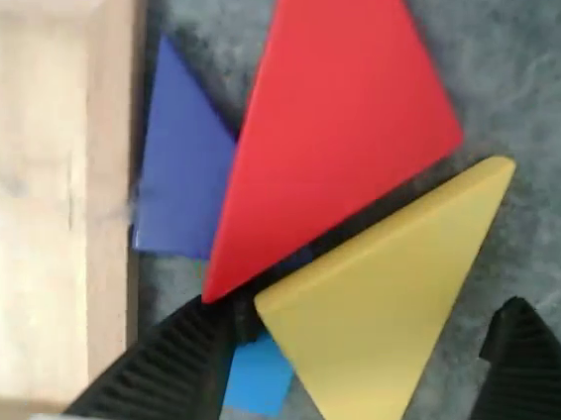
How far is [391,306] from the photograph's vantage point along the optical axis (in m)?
0.113

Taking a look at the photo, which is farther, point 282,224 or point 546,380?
point 282,224

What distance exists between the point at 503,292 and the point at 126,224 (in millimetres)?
101

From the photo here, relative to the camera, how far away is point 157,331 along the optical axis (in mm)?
99

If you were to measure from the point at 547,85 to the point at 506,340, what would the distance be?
6.1 cm

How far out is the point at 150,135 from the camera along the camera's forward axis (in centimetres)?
10.4

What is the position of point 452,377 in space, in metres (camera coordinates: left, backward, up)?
(-0.049, -0.130, -0.048)

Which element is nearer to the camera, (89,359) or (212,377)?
(212,377)

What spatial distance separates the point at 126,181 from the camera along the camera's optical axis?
107mm

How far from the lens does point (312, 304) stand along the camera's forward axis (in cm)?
10.9

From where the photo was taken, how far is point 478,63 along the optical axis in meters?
0.108

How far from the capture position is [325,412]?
120 millimetres

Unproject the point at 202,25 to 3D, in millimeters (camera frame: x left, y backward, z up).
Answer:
(18, -105, 43)

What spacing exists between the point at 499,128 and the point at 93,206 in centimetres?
10.1

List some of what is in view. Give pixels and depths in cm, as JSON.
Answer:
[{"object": "yellow triangle", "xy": [379, 304], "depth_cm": 11.2}, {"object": "dark blue triangle", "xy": [181, 186], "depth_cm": 10.7}, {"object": "red triangle", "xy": [330, 117], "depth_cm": 10.3}]

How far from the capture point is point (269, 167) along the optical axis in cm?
10.4
